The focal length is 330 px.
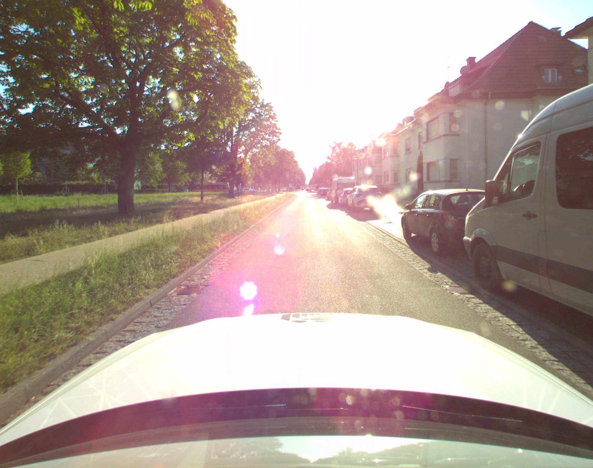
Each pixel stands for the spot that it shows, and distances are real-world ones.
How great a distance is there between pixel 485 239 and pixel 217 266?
4870 millimetres

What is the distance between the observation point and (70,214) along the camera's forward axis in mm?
16549

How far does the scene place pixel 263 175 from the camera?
64.4m

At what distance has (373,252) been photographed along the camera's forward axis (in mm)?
7932

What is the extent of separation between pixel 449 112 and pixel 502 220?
774 inches

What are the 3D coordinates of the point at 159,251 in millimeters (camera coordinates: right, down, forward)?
(-2901, 335, 7183)

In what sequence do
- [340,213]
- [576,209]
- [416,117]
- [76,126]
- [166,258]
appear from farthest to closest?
1. [416,117]
2. [340,213]
3. [76,126]
4. [166,258]
5. [576,209]

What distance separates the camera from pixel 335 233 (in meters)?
11.1

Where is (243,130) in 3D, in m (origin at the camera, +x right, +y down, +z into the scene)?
(-4.98, -9.68, 30.13)

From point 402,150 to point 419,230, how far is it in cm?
2782

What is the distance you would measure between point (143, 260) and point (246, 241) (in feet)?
11.8

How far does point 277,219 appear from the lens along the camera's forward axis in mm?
16340

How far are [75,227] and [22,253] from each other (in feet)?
11.9

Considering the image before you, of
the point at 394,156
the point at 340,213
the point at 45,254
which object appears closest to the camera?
the point at 45,254

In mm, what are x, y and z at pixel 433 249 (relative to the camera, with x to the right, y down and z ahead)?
(3214, 327, 7787)

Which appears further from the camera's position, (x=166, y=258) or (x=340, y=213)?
(x=340, y=213)

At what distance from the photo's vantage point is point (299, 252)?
804 centimetres

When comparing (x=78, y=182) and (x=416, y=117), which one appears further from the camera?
(x=78, y=182)

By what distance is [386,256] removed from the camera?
7465mm

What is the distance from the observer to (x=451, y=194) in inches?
290

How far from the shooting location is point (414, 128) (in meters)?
29.7

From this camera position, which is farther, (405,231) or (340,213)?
(340,213)

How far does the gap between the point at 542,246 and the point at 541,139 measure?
1204 millimetres
